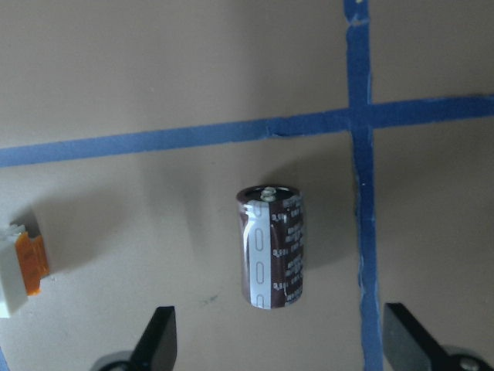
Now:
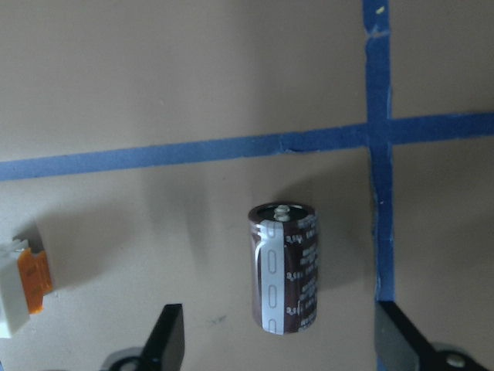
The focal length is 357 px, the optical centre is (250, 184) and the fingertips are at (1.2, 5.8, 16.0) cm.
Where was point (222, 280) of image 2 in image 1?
[213, 261]
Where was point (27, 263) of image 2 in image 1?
[24, 247]
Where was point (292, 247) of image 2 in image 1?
[277, 226]
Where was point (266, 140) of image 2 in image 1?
[253, 125]
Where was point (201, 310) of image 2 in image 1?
[193, 290]
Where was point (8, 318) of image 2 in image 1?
[7, 299]
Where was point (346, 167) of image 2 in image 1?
[329, 150]
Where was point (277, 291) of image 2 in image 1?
[264, 268]
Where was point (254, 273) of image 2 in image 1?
[243, 251]
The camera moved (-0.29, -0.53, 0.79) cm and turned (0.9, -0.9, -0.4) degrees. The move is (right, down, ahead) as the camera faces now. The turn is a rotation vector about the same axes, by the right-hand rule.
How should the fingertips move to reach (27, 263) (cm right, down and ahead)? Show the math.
Same point in image 1: (24, 247)
Lens distortion: small, but the point shifts too little to triangulate reliably
Estimated depth: about 18.3 cm
Right of the camera = (x - centre x) * depth / focal length = (27 - 250) * 18.3 / 357 = -11.4 cm
Down from the camera = (y - centre y) * depth / focal length = (263 - 184) * 18.3 / 357 = 4.0 cm
Offset = (right, down, depth) - fingertips = (-11.4, 4.0, 18.3) - (1.2, 5.8, 16.0) = (-12.6, -1.8, 2.3) cm
Between the fingers? no
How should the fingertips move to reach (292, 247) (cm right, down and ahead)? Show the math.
Same point in image 1: (277, 226)
Lens distortion: small
With the camera's turn undone = (277, 226) rotated by (-0.9, 0.9, 0.4) degrees = (282, 232)
Disparity in y = 232 - 247 = -15 px
Pixels from centre = 232 - 184 = 48 px
Depth = (focal length * move down - pixels from centre * move ahead) / disparity = (357 * (-0.53) - 48 * 0.79) / (-15) = (-189.21 - 37.92) / (-15) = -227.13 / (-15) = 15.1 cm
Right of the camera = (x - centre x) * depth / focal length = (292 - 250) * 15.1 / 357 = 1.8 cm
Down from the camera = (y - centre y) * depth / focal length = (247 - 184) * 15.1 / 357 = 2.7 cm
Offset = (right, down, depth) - fingertips = (1.8, 2.7, 15.1) - (1.2, 5.8, 16.0) = (0.6, -3.1, -0.9) cm
Between the fingers? no
